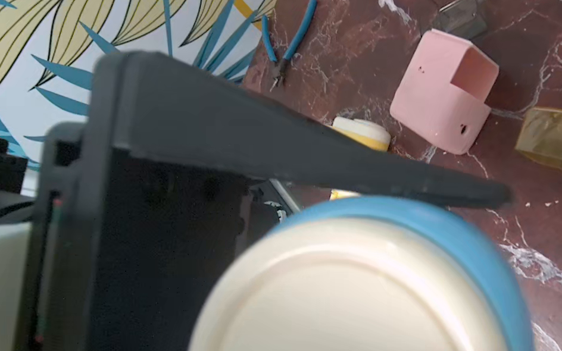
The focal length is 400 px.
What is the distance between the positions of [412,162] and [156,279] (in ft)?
0.217

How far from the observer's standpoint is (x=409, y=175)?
0.074 metres

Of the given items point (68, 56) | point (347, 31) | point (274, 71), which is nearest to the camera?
point (347, 31)

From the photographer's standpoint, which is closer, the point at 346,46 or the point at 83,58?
the point at 346,46

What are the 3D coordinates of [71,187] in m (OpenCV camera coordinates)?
(-0.044, 0.003, 0.102)

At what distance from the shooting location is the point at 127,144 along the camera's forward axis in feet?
0.297

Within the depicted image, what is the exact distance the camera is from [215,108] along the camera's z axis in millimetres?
85

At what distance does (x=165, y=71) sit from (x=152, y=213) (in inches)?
1.23

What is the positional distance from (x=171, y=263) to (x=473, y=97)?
26.8 centimetres

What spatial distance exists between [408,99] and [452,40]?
5.6 cm

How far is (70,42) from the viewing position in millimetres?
645

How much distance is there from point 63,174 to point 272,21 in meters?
0.580

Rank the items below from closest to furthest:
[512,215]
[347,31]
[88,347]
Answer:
[88,347]
[512,215]
[347,31]

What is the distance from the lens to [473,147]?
0.326 m

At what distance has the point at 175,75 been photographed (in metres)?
0.088

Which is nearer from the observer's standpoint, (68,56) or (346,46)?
(346,46)

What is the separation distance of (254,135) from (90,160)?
36 millimetres

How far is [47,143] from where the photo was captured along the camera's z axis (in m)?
0.109

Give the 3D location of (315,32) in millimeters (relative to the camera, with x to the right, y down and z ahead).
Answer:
(51, -177, 544)

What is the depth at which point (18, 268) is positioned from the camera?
10.8 centimetres

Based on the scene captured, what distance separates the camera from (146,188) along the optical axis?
3.94 inches

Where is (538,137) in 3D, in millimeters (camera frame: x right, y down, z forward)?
(174, -25, 241)
